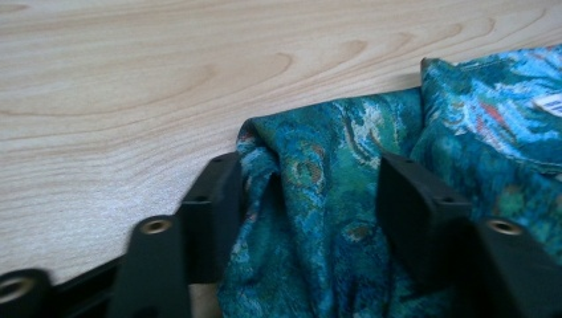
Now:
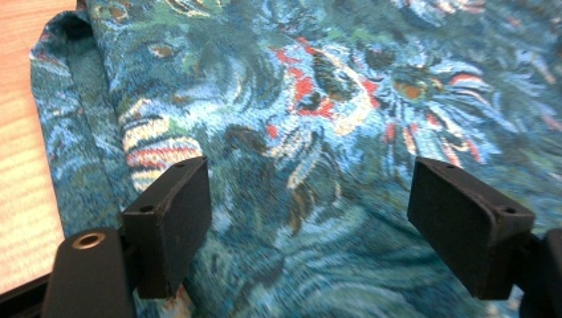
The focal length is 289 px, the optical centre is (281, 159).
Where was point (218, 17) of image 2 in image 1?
hidden
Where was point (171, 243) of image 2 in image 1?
on the gripper
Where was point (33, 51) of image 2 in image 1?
hidden
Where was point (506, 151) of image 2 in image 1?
out of view
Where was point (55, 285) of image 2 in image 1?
on the gripper
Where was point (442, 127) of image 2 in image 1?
out of view
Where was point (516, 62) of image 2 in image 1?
out of view
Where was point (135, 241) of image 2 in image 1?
on the gripper
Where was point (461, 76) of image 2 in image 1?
out of view
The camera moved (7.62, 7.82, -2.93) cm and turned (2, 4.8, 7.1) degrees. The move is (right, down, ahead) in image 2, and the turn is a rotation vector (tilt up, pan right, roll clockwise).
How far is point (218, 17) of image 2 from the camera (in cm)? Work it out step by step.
Same point in image 1: hidden, so can't triangulate
Depth by eye ≈ 15.1 cm
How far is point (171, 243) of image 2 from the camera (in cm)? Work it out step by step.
Same point in image 1: it moves with the camera, so can't triangulate
Depth by eye ≈ 6.7 cm
